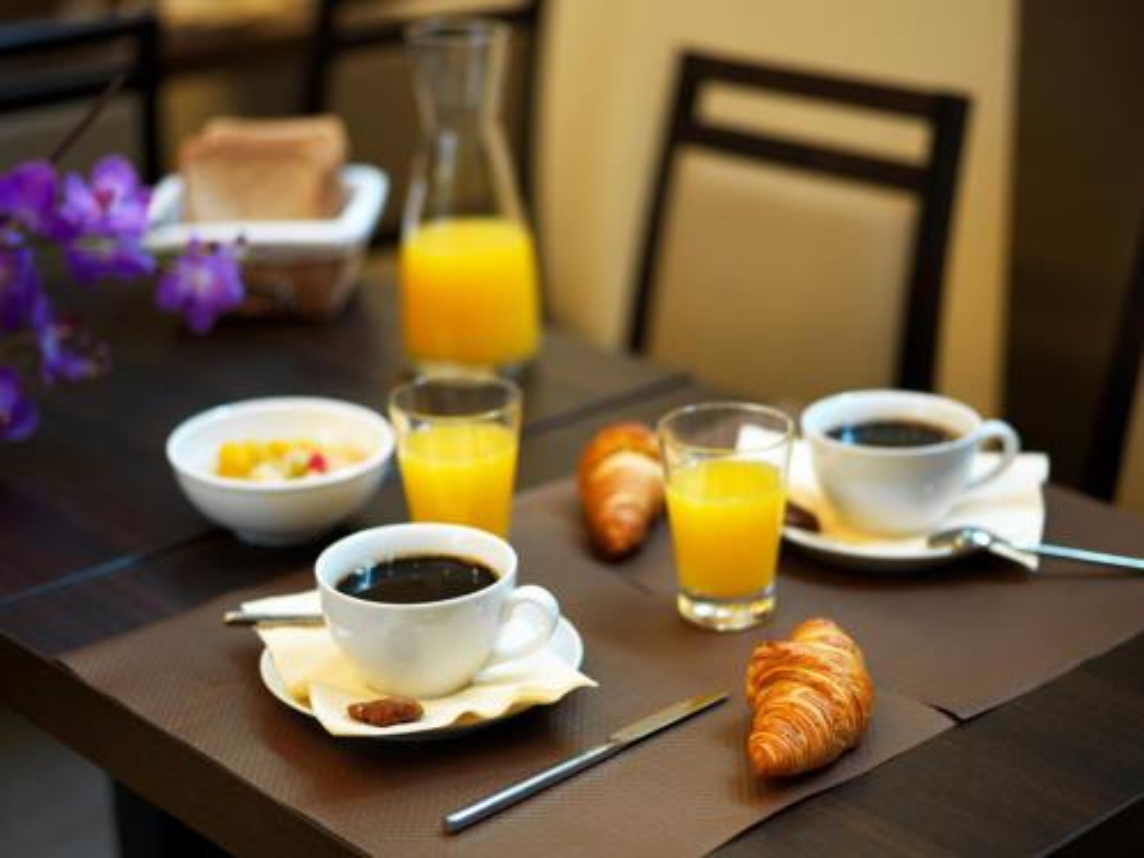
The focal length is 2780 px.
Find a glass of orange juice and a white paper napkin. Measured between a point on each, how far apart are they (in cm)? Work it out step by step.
Glass of orange juice: pixel (726, 509), depth ≈ 138.8 cm
White paper napkin: pixel (348, 687), depth ≈ 131.5 cm
Offset in the image plane ≈ 20.0 cm
Depth offset = 138.8 - 131.5 = 7.3 cm
Straight-line distance = √(offset in the image plane² + depth offset²) = √(20.0² + 7.3²) = 21.3 cm
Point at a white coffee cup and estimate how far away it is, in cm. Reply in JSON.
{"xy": [433, 625], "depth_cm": 127.8}
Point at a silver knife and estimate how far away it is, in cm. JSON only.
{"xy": [580, 760], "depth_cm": 126.7}
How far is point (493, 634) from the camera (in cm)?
130.1
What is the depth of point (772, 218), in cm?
207.2
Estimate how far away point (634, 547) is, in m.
1.498
